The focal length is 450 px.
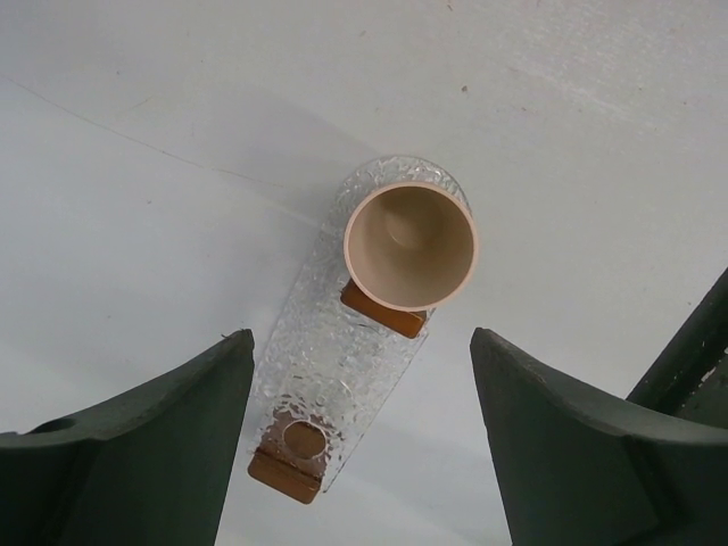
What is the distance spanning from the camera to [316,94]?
34.7cm

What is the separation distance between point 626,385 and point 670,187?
169mm

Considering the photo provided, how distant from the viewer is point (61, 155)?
387 millimetres

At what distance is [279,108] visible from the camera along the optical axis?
13.90 inches

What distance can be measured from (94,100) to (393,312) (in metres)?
0.308

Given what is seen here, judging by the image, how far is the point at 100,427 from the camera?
2.82 inches

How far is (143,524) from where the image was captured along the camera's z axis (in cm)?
7.6

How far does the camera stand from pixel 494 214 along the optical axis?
1.167ft

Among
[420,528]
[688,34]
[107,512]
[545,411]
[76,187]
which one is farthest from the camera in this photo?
[420,528]

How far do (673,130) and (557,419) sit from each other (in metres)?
0.335

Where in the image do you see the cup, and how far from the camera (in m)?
(411, 247), 0.366 m

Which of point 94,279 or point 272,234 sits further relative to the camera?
point 94,279

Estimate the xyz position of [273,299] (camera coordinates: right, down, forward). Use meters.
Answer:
(-0.085, 0.021, 0.401)

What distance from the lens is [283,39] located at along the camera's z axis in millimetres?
338

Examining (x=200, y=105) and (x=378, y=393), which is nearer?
(x=200, y=105)

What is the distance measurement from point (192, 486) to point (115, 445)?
35mm

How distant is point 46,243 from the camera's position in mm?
413

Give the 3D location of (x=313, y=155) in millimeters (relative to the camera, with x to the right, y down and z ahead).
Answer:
(-44, -98, 360)
